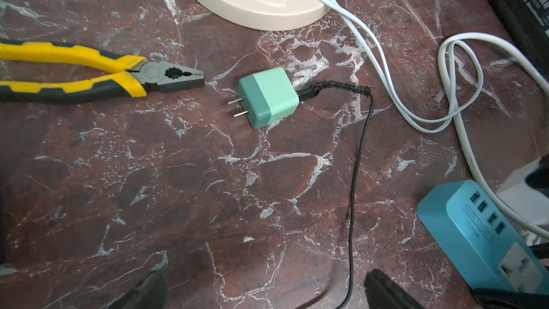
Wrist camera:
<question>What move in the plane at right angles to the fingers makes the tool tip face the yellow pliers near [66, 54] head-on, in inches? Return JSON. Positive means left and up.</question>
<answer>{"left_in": 6.6, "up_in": 3.3}</answer>
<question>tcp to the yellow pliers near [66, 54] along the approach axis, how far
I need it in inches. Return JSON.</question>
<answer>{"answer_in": 5.2}</answer>
